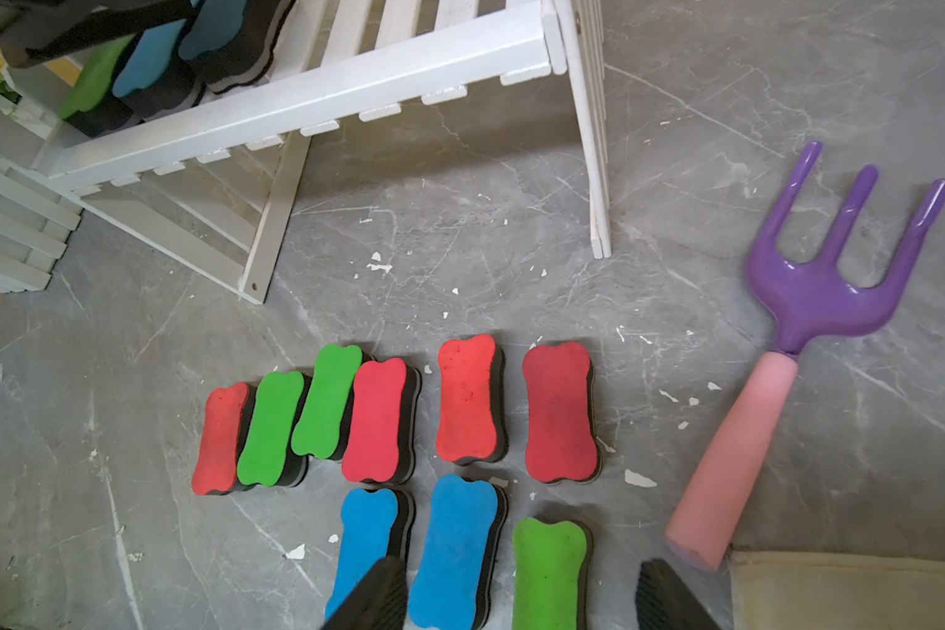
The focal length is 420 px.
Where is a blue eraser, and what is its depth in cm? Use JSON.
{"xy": [448, 594], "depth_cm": 21.3}
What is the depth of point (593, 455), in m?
0.215
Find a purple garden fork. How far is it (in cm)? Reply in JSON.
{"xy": [817, 304], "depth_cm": 21.7}
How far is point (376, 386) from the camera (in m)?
0.266
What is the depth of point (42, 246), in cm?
46.0
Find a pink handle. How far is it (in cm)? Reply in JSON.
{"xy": [705, 517], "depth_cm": 19.0}
